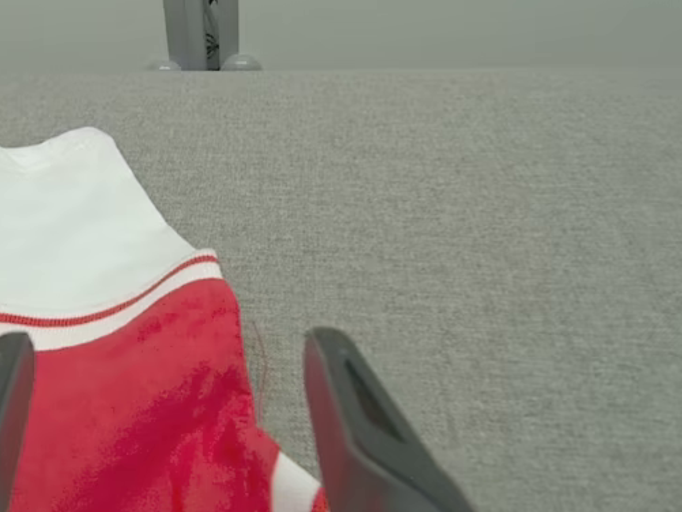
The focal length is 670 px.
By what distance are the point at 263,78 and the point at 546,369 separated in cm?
20.0

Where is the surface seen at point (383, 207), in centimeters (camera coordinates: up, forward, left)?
(1.7, 24.4, -1.3)

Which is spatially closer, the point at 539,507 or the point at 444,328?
the point at 539,507

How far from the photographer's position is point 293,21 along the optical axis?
61.8 centimetres

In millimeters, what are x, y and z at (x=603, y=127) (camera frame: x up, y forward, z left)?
(52, 309, -102)

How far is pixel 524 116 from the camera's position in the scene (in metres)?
0.312

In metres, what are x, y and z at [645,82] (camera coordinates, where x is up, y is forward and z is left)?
(0.079, 0.355, -0.135)

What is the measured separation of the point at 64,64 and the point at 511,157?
1.572 ft

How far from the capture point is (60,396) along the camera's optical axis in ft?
0.500

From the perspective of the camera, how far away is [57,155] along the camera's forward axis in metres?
0.241

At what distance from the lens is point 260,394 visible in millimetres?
174

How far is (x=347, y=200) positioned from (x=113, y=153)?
88mm

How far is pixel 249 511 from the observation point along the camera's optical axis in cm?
14.2

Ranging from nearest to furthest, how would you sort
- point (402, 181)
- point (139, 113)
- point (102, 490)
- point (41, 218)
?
1. point (102, 490)
2. point (41, 218)
3. point (402, 181)
4. point (139, 113)

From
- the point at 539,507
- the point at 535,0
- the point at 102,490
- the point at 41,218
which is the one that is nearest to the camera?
the point at 102,490

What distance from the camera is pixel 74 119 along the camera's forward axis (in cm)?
28.3

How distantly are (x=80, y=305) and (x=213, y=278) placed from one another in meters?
0.041

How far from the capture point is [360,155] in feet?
0.894

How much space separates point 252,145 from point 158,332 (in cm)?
12.5

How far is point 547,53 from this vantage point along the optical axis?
65.0 centimetres

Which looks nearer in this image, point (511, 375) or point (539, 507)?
point (539, 507)

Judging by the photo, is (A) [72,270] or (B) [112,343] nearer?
(B) [112,343]

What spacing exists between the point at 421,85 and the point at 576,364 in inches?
6.97
